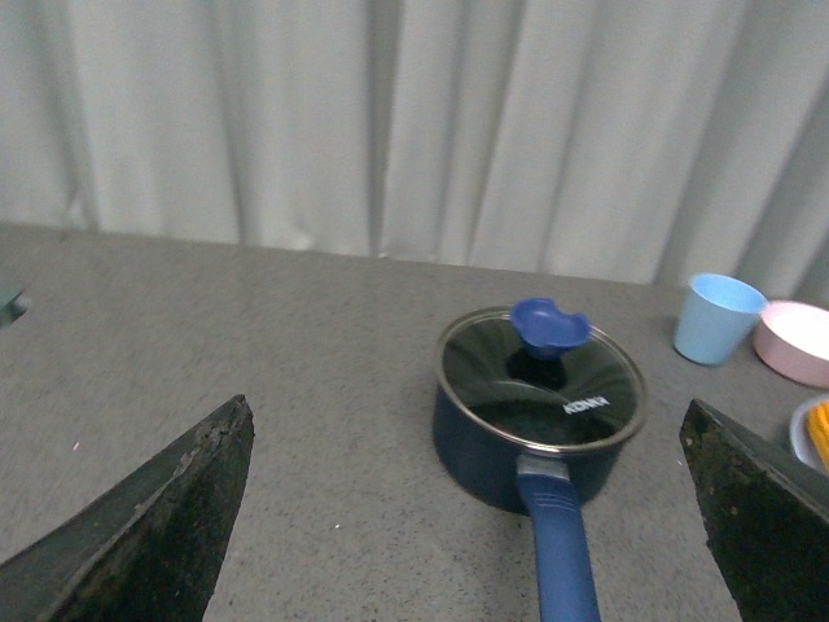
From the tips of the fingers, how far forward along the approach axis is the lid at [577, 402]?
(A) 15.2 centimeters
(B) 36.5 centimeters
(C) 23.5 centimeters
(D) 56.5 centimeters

C

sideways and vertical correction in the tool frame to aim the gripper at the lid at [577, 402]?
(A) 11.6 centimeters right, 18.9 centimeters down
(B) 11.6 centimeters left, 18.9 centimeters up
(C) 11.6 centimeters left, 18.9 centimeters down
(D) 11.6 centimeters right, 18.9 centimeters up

A

